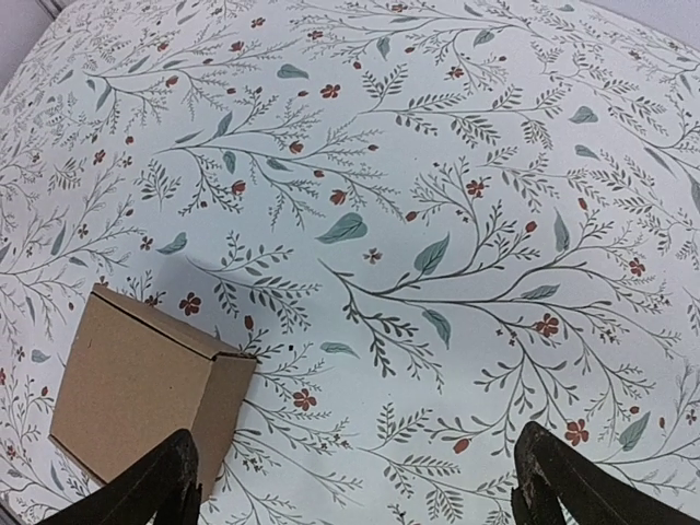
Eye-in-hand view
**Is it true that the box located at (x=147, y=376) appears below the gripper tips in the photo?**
No.

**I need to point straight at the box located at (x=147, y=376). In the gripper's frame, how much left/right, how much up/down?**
Shift 11.1 cm left and 4.2 cm down.

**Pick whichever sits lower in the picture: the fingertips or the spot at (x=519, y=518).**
In the picture, the spot at (x=519, y=518) appears lower than the fingertips.

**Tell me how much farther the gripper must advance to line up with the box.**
It's 7.0 cm.

